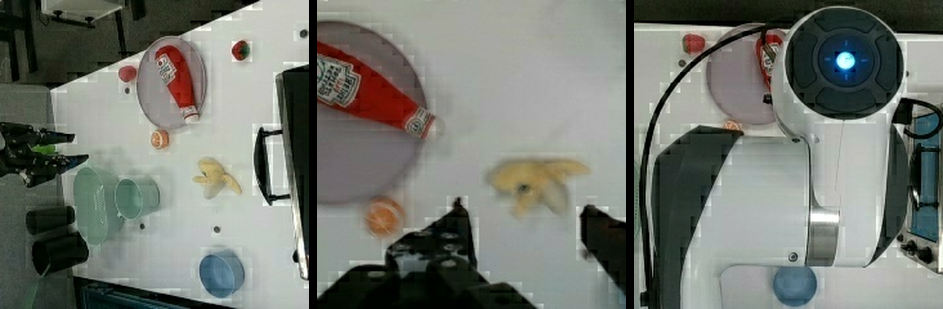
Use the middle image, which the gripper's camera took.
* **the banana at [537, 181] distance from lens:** 575mm.
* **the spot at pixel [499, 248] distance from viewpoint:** 573mm.
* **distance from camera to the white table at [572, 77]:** 575mm.
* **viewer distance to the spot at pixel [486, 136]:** 569mm.
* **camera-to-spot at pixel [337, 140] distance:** 556mm.
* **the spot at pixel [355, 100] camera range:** 531mm.
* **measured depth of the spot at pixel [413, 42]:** 561mm.
